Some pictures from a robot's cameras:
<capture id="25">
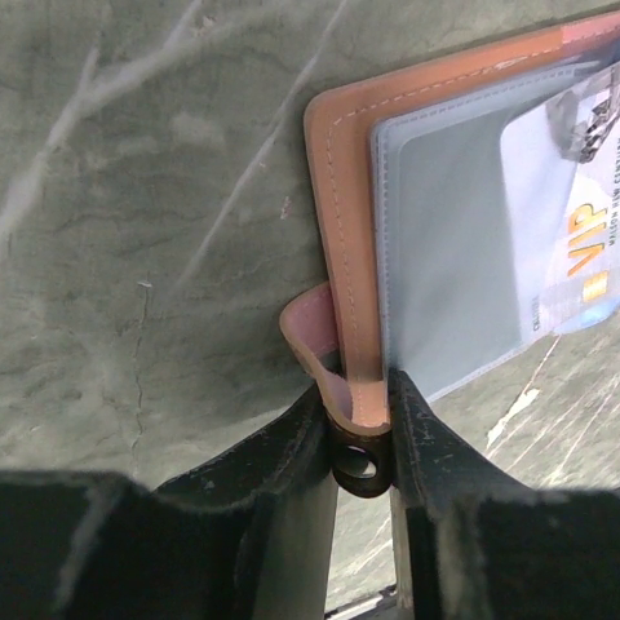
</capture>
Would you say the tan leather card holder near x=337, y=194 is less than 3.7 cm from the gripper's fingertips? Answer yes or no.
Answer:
no
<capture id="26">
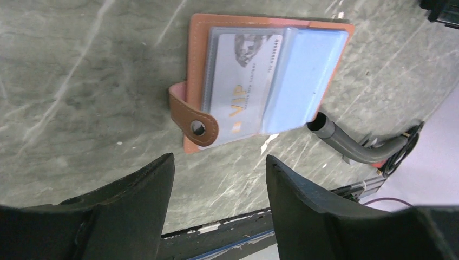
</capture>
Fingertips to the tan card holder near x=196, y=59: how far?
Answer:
6.4 cm
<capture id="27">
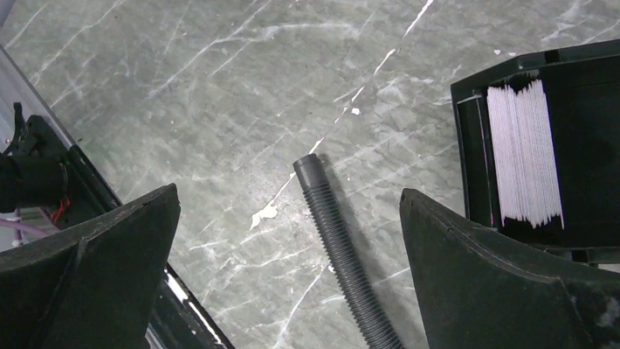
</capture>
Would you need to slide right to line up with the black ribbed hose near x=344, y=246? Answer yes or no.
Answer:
yes
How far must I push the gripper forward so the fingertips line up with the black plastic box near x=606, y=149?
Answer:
8.7 cm
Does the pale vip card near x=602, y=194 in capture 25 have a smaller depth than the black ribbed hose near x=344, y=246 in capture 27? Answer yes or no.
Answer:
yes
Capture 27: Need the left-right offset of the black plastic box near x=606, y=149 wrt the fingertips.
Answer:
right by 21.8 cm
